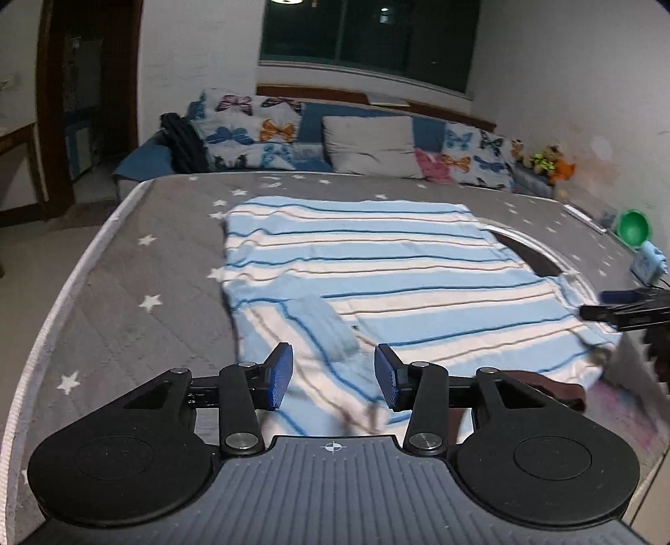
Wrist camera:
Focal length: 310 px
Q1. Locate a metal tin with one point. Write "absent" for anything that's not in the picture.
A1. absent

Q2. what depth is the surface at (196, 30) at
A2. Its depth is about 1320 millimeters.

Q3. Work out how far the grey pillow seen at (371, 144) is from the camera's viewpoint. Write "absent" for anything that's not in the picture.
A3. That's 1765 millimeters.

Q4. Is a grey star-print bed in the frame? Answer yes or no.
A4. yes

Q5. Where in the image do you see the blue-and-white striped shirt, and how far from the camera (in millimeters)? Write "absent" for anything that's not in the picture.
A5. (377, 268), 337 millimeters

